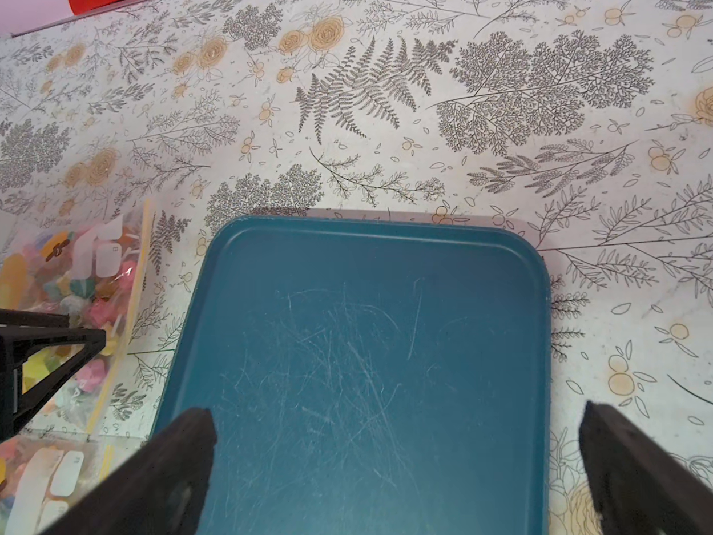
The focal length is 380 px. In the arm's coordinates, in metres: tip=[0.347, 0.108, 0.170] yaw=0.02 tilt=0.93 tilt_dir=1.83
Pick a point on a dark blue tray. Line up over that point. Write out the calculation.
Dark blue tray: pixel (362, 357)
Where the gripper would land: (475, 416)
Gap right in the image ≈ -0.073 m
Gap up in the image ≈ 0.031 m
Image right, in the arm's axes = (cos(yaw), sin(yaw)) = (cos(0.02), sin(0.02)) = (1.000, 0.020)
Image up, in the arm's axes = (-sin(yaw), cos(yaw)) = (-0.020, 1.000)
Move = gap right * image right + gap up * image up = -0.073 * (1.000, 0.020) + 0.031 * (-0.020, 1.000) = (-0.074, 0.030) m
Goal = tip + move = (0.347, 0.108) + (-0.074, 0.030) = (0.273, 0.138) m
Distance to move = sqrt((-0.074)^2 + 0.030^2) = 0.080 m
Already lined up (within 0.02 m)? 0.080 >= 0.02, so no
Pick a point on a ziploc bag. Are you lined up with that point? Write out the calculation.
Ziploc bag: pixel (73, 269)
Where the gripper would land: (475, 416)
Gap right in the image ≈ -0.323 m
Gap up in the image ≈ 0.097 m
Image right, in the arm's axes = (cos(yaw), sin(yaw)) = (cos(0.02), sin(0.02)) = (1.000, 0.020)
Image up, in the arm's axes = (-sin(yaw), cos(yaw)) = (-0.020, 1.000)
Move = gap right * image right + gap up * image up = -0.323 * (1.000, 0.020) + 0.097 * (-0.020, 1.000) = (-0.325, 0.091) m
Goal = tip + move = (0.347, 0.108) + (-0.325, 0.091) = (0.022, 0.199) m
Distance to move = sqrt((-0.325)^2 + 0.091^2) = 0.337 m
Lined up (within 0.02 m)? 0.337 >= 0.02, so no
